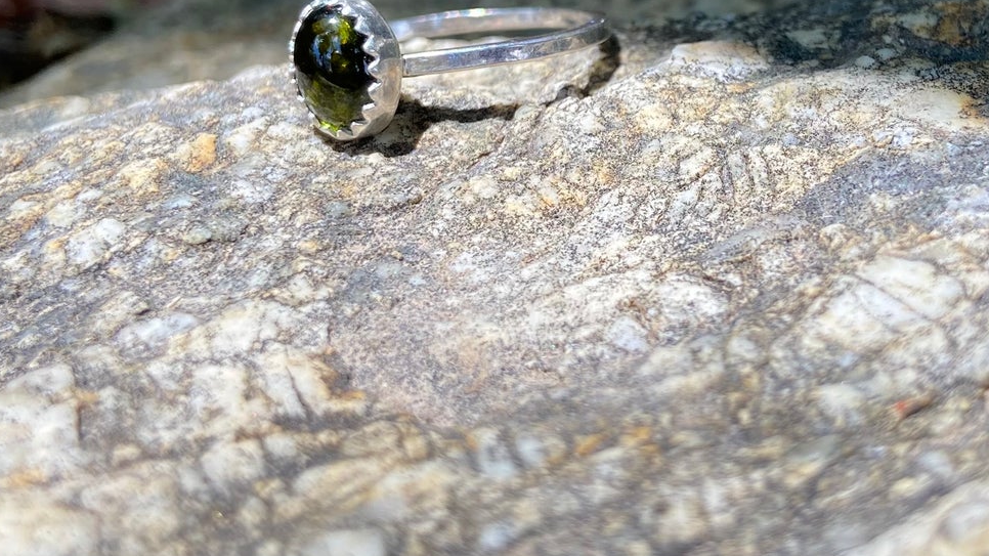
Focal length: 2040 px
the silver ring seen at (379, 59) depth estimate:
14cm
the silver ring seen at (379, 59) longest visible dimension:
2cm
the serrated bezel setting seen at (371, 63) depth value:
14cm
